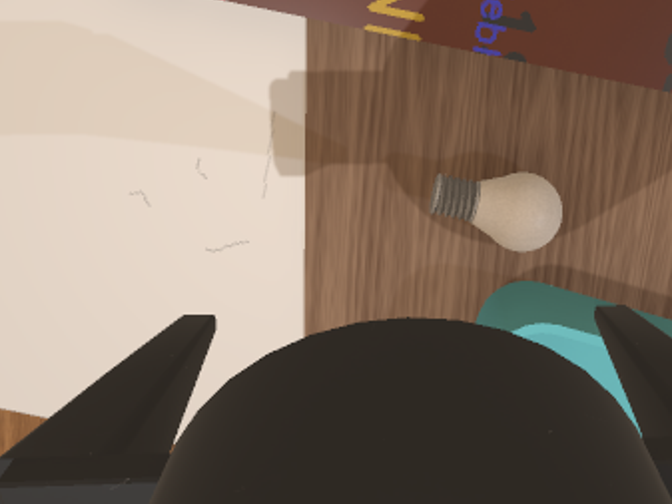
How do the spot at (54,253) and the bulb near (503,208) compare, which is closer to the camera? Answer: The bulb near (503,208)
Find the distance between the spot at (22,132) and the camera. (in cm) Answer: 22.3 centimetres
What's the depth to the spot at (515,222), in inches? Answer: 7.8 inches
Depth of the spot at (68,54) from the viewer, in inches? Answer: 8.4 inches
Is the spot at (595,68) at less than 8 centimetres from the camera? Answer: No
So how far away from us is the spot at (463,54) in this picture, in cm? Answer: 20.3 centimetres
